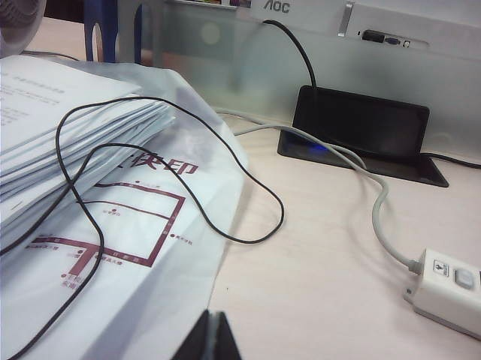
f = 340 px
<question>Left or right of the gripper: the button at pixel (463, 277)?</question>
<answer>right</answer>
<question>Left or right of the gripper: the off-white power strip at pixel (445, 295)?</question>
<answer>right</answer>
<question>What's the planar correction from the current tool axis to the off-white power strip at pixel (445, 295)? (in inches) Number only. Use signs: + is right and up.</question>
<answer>[6.6, -5.3]</answer>
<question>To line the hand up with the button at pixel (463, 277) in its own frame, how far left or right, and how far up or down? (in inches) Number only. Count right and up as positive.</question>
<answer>[7.5, -5.2]</answer>
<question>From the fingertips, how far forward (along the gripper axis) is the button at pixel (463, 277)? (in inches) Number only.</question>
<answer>5.9</answer>
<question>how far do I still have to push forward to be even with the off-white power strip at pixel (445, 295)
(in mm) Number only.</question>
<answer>133</answer>
